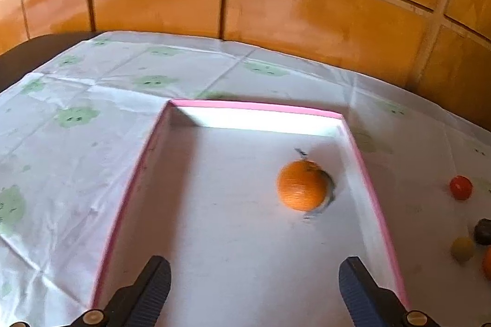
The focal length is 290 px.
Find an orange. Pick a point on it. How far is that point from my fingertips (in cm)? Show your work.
Where the fingertips would meet: at (253, 257), depth ~ 13.1 cm
Orange: at (301, 180), depth ~ 20.9 cm
Forward = object depth - fingertip depth = 20.9 - 13.1 = 7.8 cm
Right of the fingertips ~ 3.5 cm
Down from the fingertips ~ -3.6 cm
Total distance = sqrt(forward**2 + right**2 + down**2) = sqrt(7.8**2 + 3.5**2 + (-3.6)**2) = 9.3 cm
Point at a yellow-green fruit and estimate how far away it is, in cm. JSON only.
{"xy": [463, 247], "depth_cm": 20.5}
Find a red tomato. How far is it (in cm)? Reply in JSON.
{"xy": [461, 187], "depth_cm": 26.2}
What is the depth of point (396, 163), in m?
0.29
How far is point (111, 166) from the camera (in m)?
0.25
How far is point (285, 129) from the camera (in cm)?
29.8
